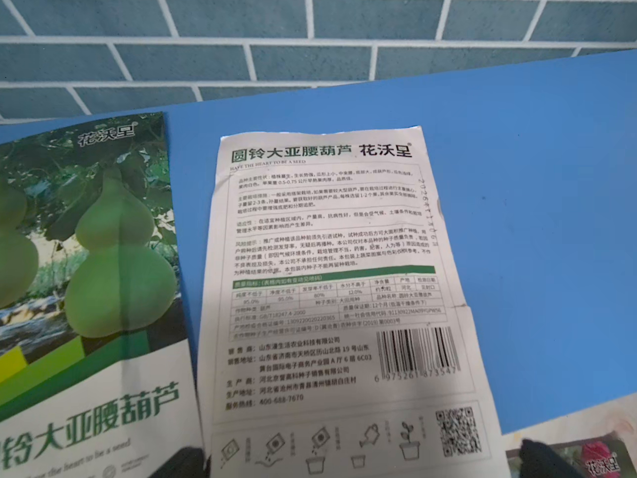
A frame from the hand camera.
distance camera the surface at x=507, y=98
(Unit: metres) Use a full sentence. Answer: Seen from the camera, the surface at x=507, y=98 lies at a depth of 0.204 metres.
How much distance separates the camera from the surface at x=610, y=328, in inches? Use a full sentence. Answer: From the lens, the surface at x=610, y=328 is about 5.1 inches away.
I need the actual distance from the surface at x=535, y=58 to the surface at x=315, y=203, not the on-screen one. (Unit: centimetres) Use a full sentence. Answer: The distance from the surface at x=535, y=58 to the surface at x=315, y=203 is 33.6 centimetres.
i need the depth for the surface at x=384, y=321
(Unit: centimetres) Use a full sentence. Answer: From where the picture was taken, the surface at x=384, y=321 is about 13.3 centimetres away.
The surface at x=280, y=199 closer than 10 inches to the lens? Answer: Yes.
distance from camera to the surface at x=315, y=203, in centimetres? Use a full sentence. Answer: The distance between the lens and the surface at x=315, y=203 is 16.4 centimetres.
